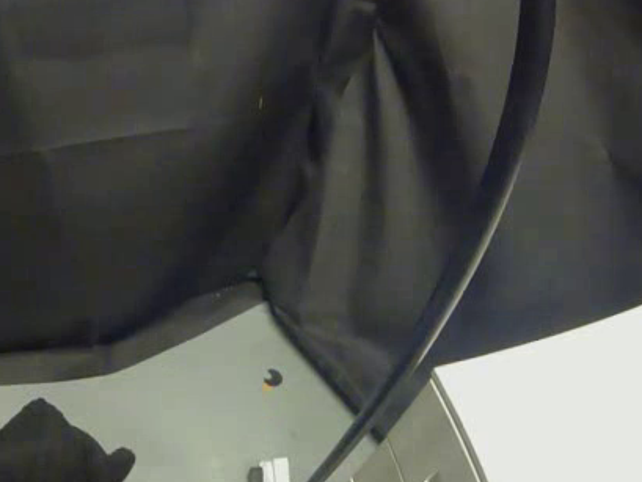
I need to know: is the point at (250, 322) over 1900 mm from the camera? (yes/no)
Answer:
No
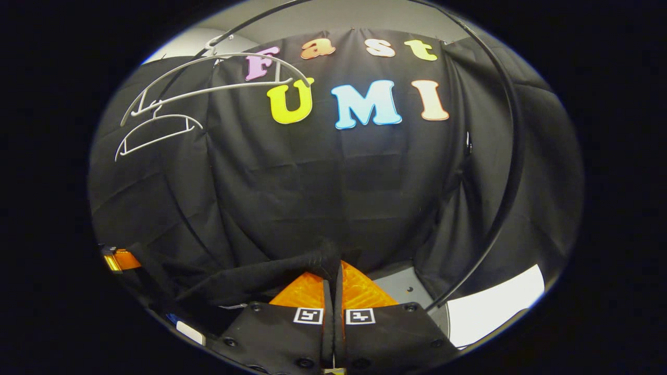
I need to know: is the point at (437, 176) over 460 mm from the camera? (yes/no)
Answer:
Yes
